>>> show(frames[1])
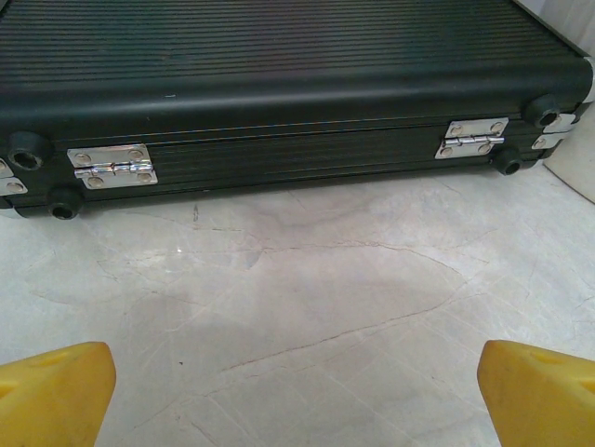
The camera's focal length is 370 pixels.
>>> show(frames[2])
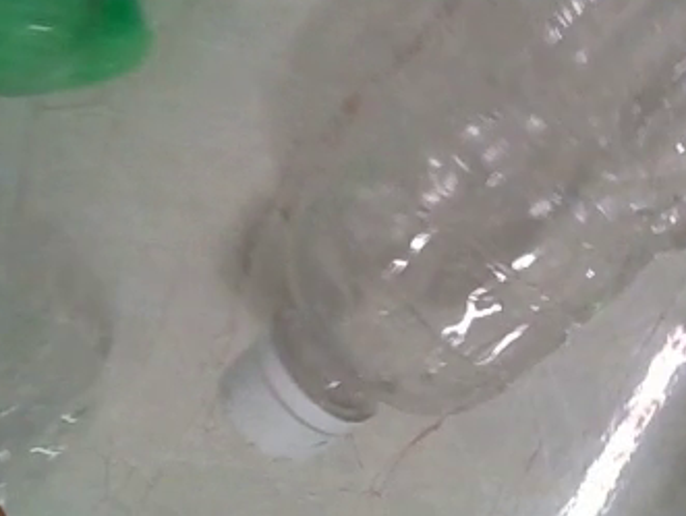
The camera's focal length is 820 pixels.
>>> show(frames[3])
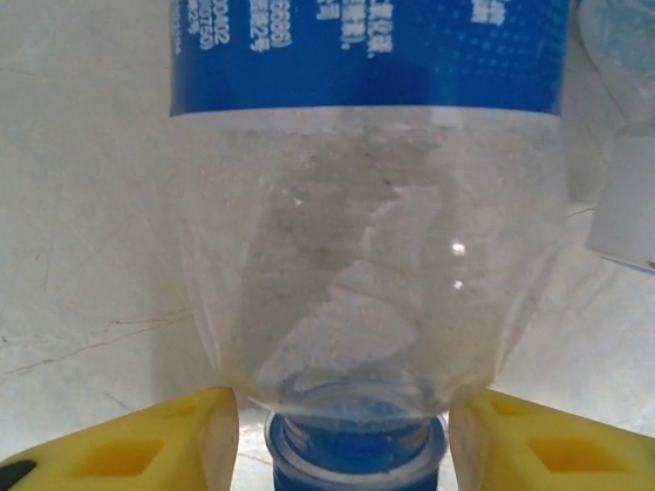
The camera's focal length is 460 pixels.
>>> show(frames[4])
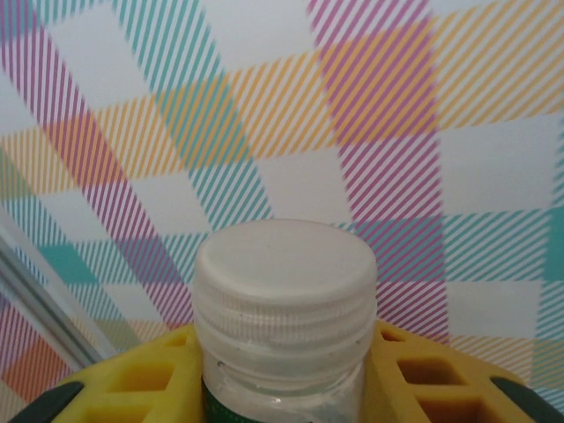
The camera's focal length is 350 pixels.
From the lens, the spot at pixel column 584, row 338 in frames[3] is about eleven centimetres away.
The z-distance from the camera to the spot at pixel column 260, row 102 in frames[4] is thirty-three centimetres.
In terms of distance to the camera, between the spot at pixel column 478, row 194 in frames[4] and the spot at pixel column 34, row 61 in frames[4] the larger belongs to the spot at pixel column 34, row 61 in frames[4].
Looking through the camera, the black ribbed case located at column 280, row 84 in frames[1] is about fifteen centimetres away.
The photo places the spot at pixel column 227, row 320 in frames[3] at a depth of seven centimetres.
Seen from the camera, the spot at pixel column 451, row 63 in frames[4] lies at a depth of twenty-seven centimetres.
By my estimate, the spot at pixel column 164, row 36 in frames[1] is seventeen centimetres from the camera.
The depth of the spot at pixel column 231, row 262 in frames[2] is twenty-two centimetres.
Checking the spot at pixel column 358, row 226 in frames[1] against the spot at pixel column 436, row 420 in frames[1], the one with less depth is the spot at pixel column 436, row 420 in frames[1].
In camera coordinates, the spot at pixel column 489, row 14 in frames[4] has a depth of twenty-four centimetres.
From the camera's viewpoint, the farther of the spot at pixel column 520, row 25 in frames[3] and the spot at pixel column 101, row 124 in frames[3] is the spot at pixel column 101, row 124 in frames[3].
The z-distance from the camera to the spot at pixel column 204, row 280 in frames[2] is twenty-three centimetres.
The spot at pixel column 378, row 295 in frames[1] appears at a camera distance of seventeen centimetres.
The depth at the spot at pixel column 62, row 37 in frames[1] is seventeen centimetres.
